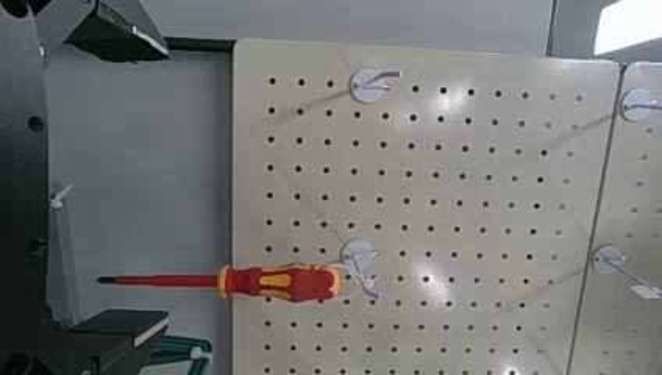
Query: Which is nearer in depth, the screwdriver @ (250,283) or point (394,19)?
Result: the screwdriver @ (250,283)
Query: How far is point (264,225) from me, looking through this camera?
Result: 36.1cm
Query: need distance the screwdriver @ (250,283) to point (291,111)
Result: 17.2cm
Query: From this vantage point, how far off is point (288,114)?
Result: 34.4cm
Query: Estimate the camera's range to point (291,111).
Result: 34.4cm
